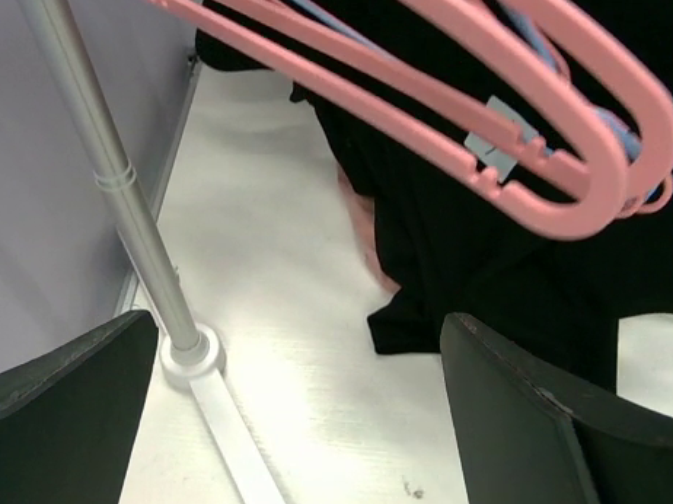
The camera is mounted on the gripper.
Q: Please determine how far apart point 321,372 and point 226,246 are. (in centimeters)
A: Around 17.7 centimeters.
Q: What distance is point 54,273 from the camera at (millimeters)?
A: Around 484 millimeters.
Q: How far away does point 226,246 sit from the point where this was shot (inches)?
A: Around 24.1 inches.
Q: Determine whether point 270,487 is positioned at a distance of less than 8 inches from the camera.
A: Nope.
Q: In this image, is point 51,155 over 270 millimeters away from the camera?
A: Yep.
